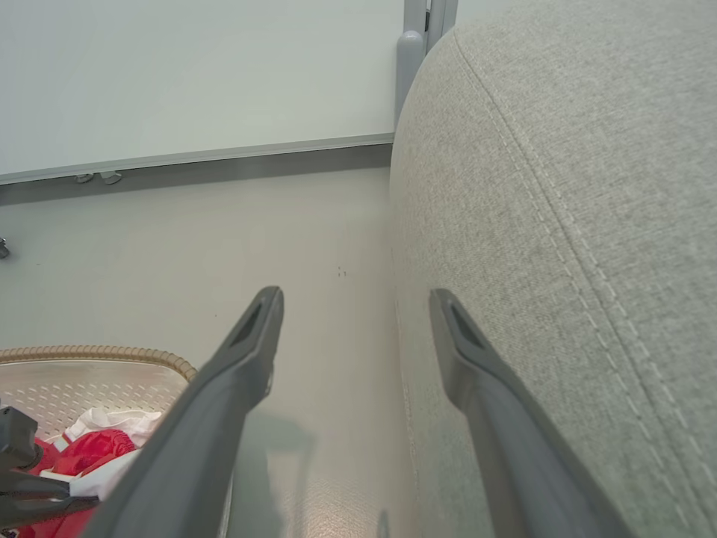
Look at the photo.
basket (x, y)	(51, 352)
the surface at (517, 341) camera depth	0.132 m
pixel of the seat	(611, 224)
